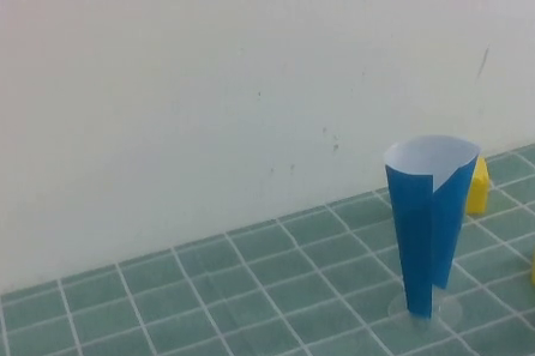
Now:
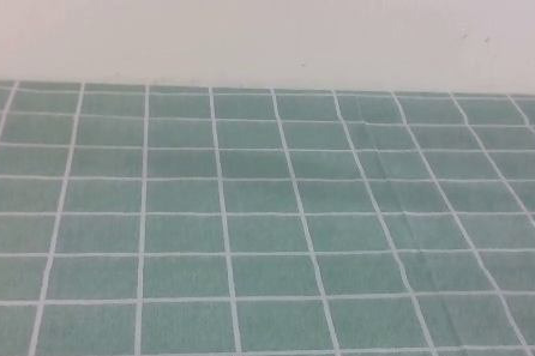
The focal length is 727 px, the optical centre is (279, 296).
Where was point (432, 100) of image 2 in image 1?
[262, 230]
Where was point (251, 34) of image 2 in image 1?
[81, 224]
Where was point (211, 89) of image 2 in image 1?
[60, 280]
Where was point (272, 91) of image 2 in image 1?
[118, 266]
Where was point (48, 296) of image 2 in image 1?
out of view
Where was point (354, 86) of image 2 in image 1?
[190, 237]
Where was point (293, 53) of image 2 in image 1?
[125, 227]
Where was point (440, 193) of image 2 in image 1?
[289, 328]
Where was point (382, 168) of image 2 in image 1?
[232, 318]
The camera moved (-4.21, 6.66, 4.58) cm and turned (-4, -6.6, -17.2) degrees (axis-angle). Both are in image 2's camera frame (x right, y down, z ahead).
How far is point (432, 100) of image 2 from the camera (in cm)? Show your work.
Match in image 1: (262, 230)
Lens distortion: small
Corrected for the turn = (262, 230) rotated by (4, 6.6, 17.2) degrees = (373, 189)
Parallax in y = 189 - 100 = 89 px
Pixels from centre = 189 - 296 = -107 px
Depth = (focal length * move down - pixels from centre * move ahead) / parallax = (727 * 6.66 - (-107) * 4.58) / 89 = (4841.82 - (-490.06)) / 89 = 5331.88 / 89 = 59.9 cm
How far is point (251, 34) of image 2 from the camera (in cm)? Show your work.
Match in image 1: (81, 224)
Lens distortion: small
Corrected for the turn = (81, 224) rotated by (4, 6.6, 17.2) degrees = (203, 133)
Parallax in y = 133 - 34 = 99 px
Pixels from centre = 133 - 296 = -163 px
Depth = (focal length * move down - pixels from centre * move ahead) / parallax = (727 * 6.66 - (-163) * 4.58) / 99 = (4841.82 - (-746.54)) / 99 = 5588.36 / 99 = 56.4 cm
